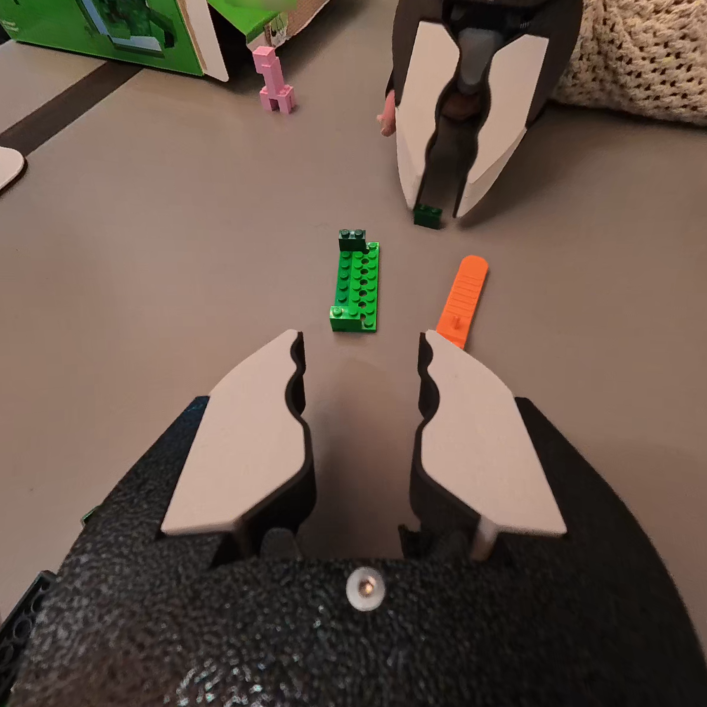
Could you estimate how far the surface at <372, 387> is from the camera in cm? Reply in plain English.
That's 16.6 centimeters.
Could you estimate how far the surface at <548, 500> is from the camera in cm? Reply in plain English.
That's 6.5 centimeters.
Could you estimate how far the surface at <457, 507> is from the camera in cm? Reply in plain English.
That's 6.5 centimeters.
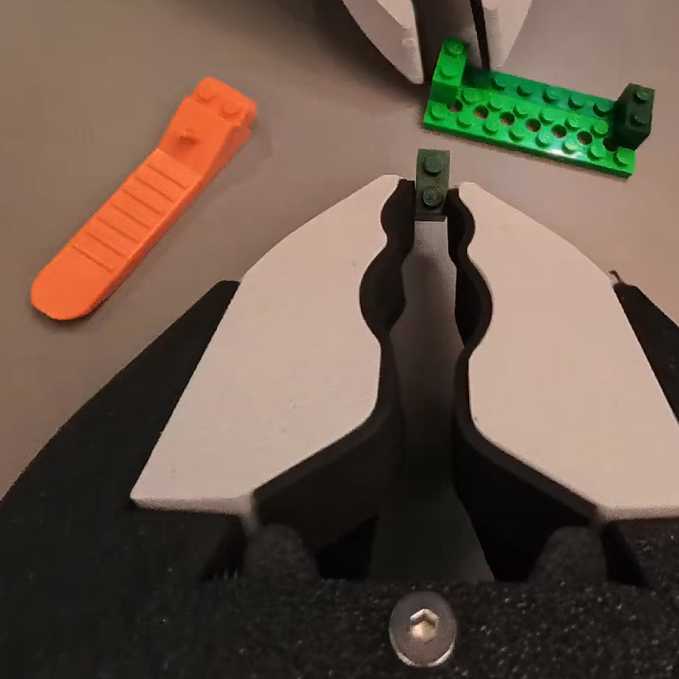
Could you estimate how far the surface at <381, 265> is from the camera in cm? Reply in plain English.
That's 9.8 centimeters.
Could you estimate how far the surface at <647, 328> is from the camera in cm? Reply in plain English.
That's 8.2 centimeters.
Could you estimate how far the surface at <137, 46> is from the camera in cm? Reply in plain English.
That's 16.8 centimeters.
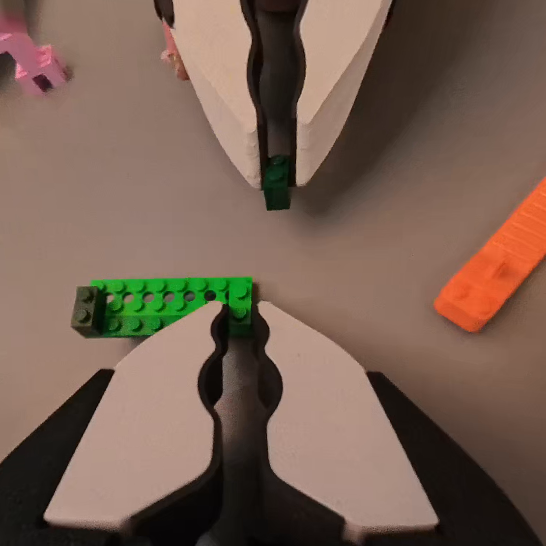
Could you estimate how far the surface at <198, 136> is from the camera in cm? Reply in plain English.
That's 20.1 centimeters.
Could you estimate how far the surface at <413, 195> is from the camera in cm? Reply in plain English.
That's 16.1 centimeters.
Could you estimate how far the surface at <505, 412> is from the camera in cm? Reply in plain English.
That's 12.0 centimeters.
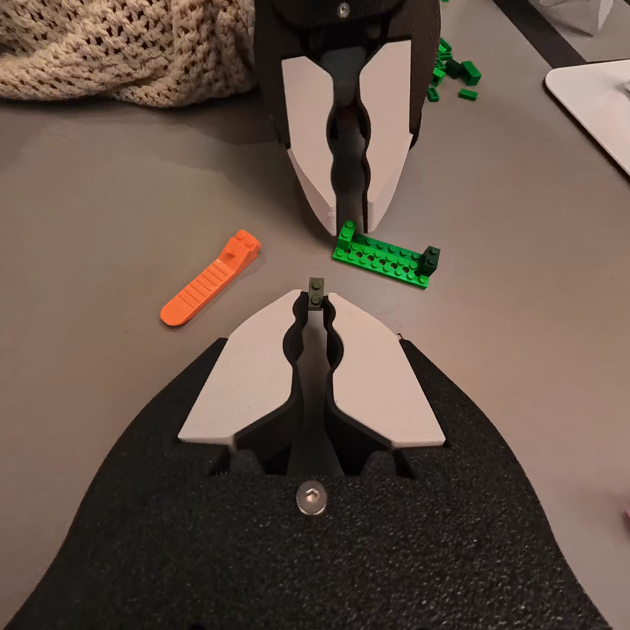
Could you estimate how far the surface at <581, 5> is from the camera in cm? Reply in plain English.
That's 30.4 centimeters.
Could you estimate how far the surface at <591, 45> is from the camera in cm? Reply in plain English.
That's 29.9 centimeters.
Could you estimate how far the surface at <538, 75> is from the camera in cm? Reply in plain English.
That's 27.1 centimeters.
